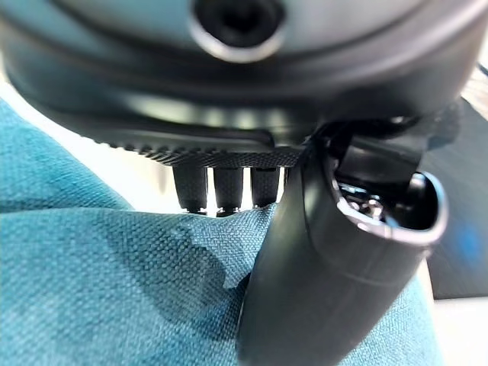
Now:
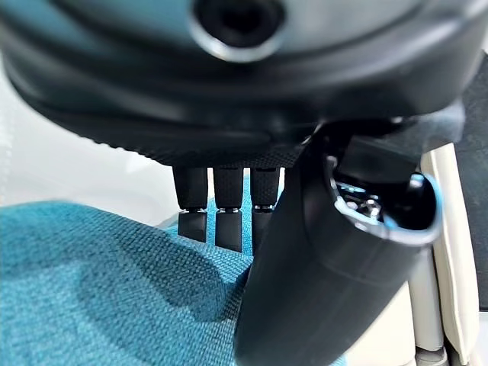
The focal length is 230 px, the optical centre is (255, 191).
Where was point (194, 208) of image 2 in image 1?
on the gripper
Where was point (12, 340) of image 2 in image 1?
out of view
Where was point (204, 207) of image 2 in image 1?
on the gripper
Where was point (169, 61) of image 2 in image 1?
on the gripper
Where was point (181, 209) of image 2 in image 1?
on the gripper
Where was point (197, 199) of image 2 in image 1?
on the gripper
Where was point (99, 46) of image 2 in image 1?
on the gripper
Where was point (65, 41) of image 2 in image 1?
on the gripper
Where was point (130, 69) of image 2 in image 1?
on the gripper
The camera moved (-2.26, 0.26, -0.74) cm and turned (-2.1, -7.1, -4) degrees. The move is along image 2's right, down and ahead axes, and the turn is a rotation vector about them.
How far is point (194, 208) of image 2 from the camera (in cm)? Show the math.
Same point in image 1: it moves with the camera, so can't triangulate
Estimated depth ≈ 13.5 cm
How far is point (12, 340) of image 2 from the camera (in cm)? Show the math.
Same point in image 1: out of view, so can't triangulate
Estimated depth ≈ 7.8 cm
